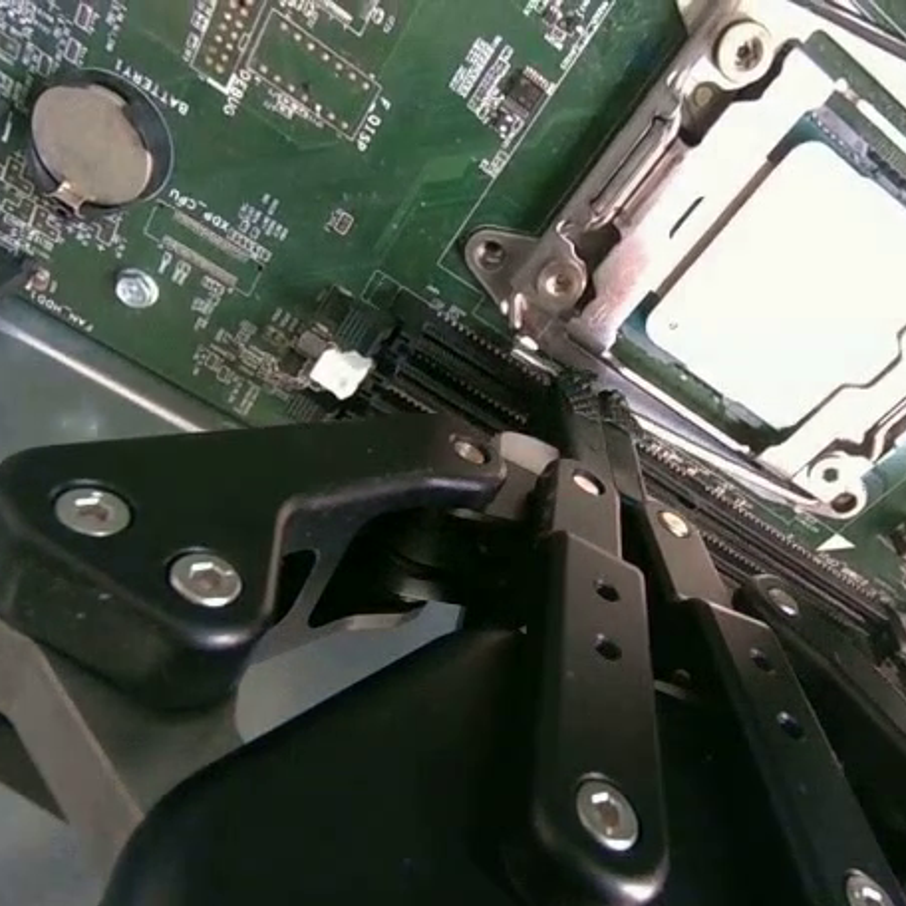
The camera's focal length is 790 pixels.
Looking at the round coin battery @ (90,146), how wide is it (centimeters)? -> 2.5 cm wide.
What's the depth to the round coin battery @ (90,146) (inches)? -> 5.2 in, roughly.
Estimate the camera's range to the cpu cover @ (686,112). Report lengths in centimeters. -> The depth is 12.6 cm.
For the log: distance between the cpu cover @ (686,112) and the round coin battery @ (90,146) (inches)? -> Just about 3.9 in.
